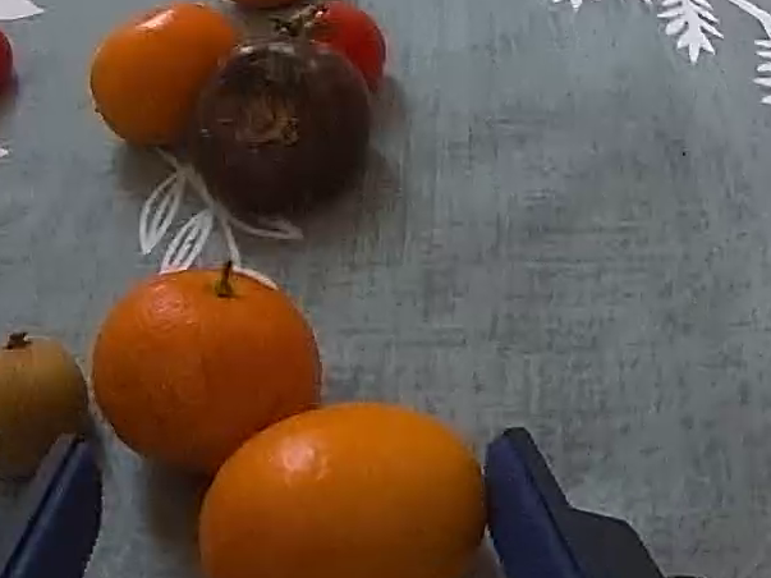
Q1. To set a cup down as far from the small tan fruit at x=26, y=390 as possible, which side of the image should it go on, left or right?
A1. Right.

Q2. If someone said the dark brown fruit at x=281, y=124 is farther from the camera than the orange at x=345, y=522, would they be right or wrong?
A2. Right.

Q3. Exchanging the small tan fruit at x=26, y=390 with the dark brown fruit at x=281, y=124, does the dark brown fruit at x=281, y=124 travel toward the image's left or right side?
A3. Left.

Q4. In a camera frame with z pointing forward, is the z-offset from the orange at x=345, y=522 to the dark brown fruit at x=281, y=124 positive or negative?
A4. Positive.

